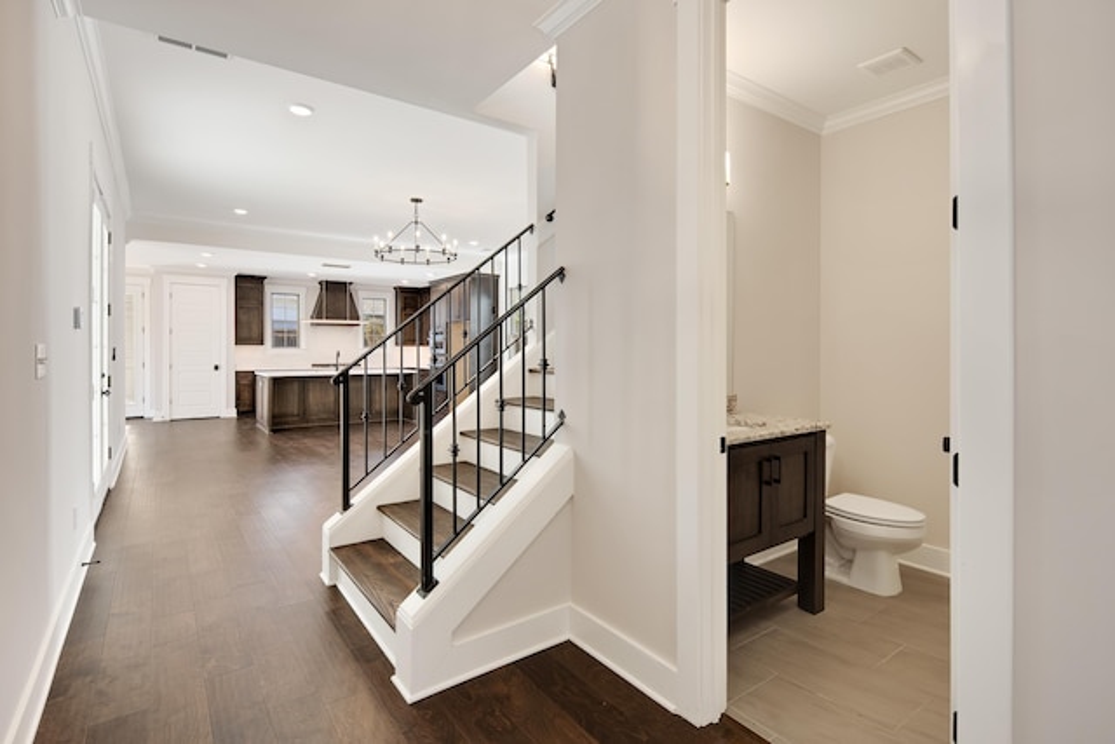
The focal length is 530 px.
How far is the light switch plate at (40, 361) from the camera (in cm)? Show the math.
Opposite edges: (40, 343), (40, 379)
True size ≈ 13.7 cm
Size in pixels = 379 − 343 = 36 px
Distance = focal length × true size ÷ size in pixels = 530 × 13.7 ÷ 36 = 201.7 cm
